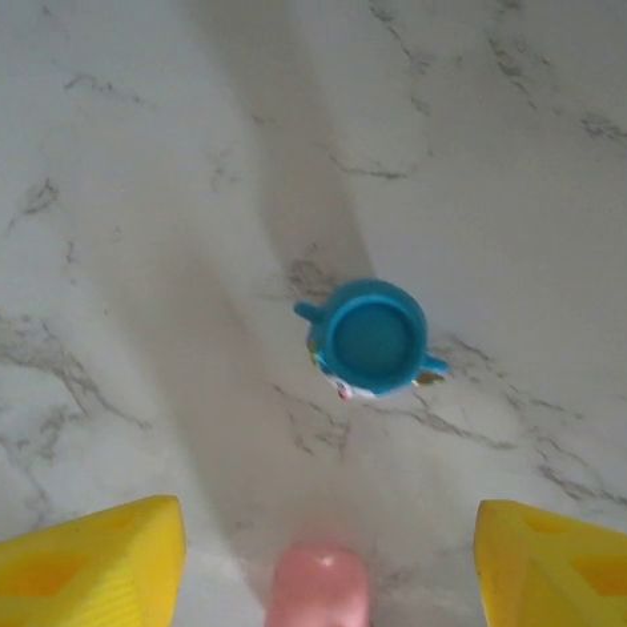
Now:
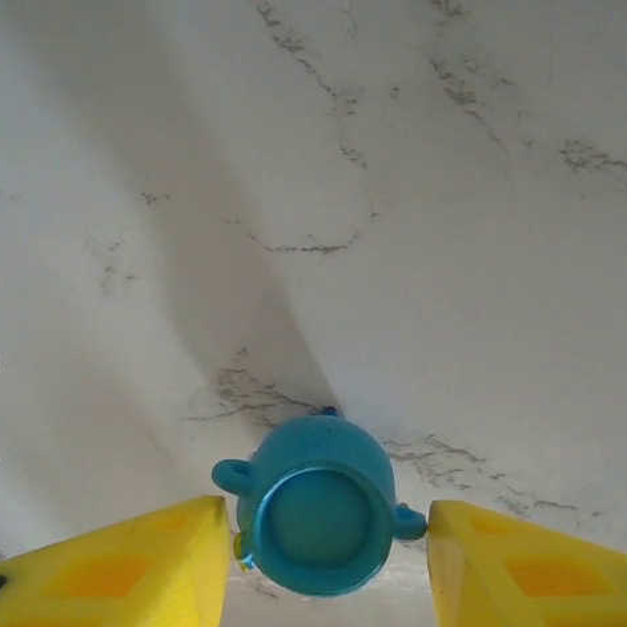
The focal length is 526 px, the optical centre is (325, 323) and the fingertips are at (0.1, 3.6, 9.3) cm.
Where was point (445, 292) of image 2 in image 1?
[479, 222]
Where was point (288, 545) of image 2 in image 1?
[349, 356]
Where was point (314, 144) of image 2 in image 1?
[391, 93]
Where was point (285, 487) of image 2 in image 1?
[349, 315]
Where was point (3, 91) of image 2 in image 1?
[159, 24]
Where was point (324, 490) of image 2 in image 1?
[378, 318]
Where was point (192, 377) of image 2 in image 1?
[270, 263]
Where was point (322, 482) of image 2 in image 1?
[377, 313]
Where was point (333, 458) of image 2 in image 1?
[387, 294]
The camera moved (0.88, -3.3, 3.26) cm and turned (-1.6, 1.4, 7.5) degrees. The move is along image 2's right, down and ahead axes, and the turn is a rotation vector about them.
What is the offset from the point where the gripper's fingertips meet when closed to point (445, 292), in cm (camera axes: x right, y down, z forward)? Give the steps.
Match in image 1: (479, 222)
Lens distortion: small
With the camera's turn undone = (479, 222) rotated by (1.6, -1.4, -7.5) degrees = (451, 189)
Shift in y = 189 − 292 = -103 px
Pixels from centre = 189 − 323 = -134 px
Depth = (focal length × move down − pixels from centre × move ahead) / shift = (526 × (-3.3) − (-134) × 3.26) / (-103) = (-1735.8 − (-436.84)) / (-103) = -1298.96 / (-103) = 12.6 cm
Right of the camera = (x − centre x) × depth / focal length = (445 − 325) × 12.6 / 526 = 2.9 cm
Down from the camera = (y − centre y) × depth / focal length = (292 − 323) × 12.6 / 526 = -0.7 cm
Offset = (right, down, depth) − fingertips = (2.9, -0.7, 12.6) − (0.1, 3.6, 9.3) = (2.8, -4.3, 3.3) cm
Between the fingers? no
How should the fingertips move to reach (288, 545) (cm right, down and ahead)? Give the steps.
Match in image 1: (349, 356)
Lens distortion: small
With the camera's turn undone = (349, 356) rotated by (1.6, -1.4, -7.5) degrees = (339, 339)
Shift in y = 339 − 545 = -206 px
Pixels from centre = 339 − 323 = 16 px
Depth = (focal length × move down − pixels from centre × move ahead) / shift = (526 × (-3.3) − 16 × 3.26) / (-206) = (-1735.8 − 52.16) / (-206) = -1787.96 / (-206) = 8.7 cm
Right of the camera = (x − centre x) × depth / focal length = (288 − 325) × 8.7 / 526 = -0.6 cm
Down from the camera = (y − centre y) × depth / focal length = (545 − 323) × 8.7 / 526 = 3.7 cm
Offset = (right, down, depth) − fingertips = (-0.6, 3.7, 8.7) − (0.1, 3.6, 9.3) = (-0.7, 0.1, -0.6) cm
Between the fingers? yes
